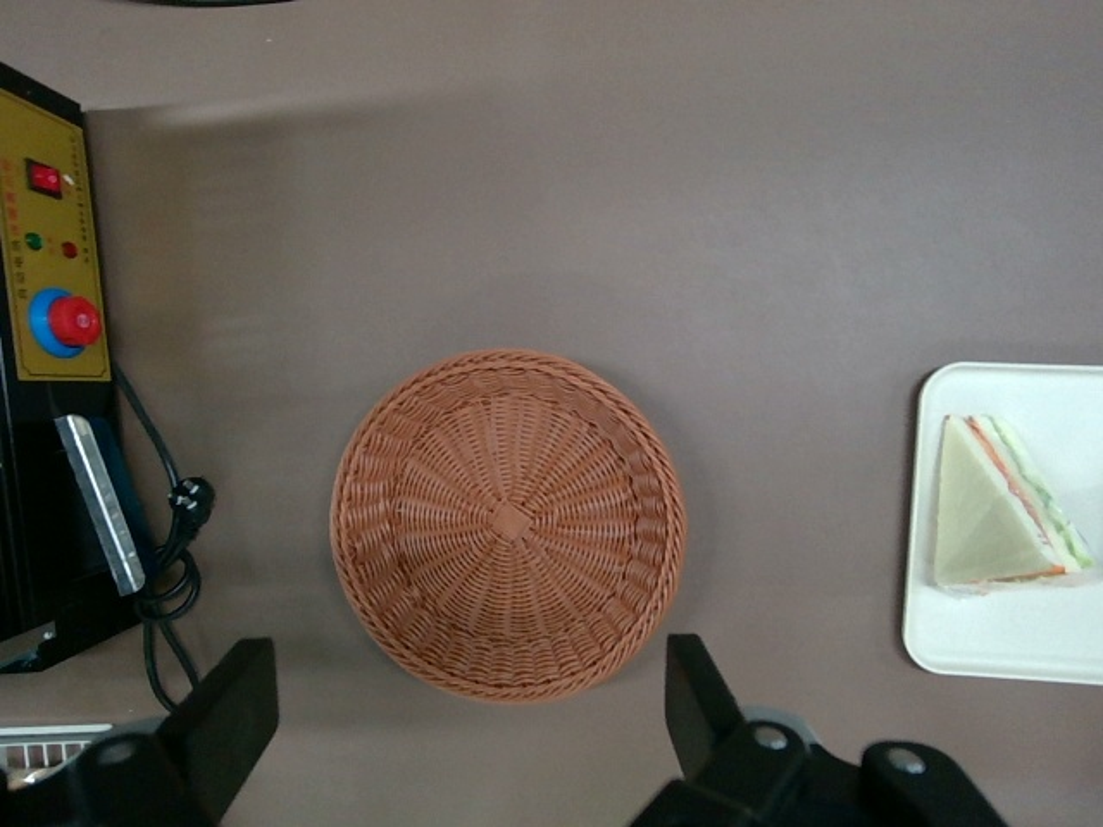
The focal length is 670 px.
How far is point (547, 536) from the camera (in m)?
0.583
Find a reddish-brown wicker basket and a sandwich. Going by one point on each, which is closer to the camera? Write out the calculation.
Reddish-brown wicker basket: pixel (507, 522), depth: about 58.5 cm
Sandwich: pixel (998, 526), depth: about 50.1 cm
Compare the depths: 50.1 < 58.5
Closer to the camera: sandwich
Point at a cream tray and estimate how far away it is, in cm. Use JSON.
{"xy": [1010, 628], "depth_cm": 56.9}
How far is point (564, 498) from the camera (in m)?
0.580
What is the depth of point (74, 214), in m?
0.582
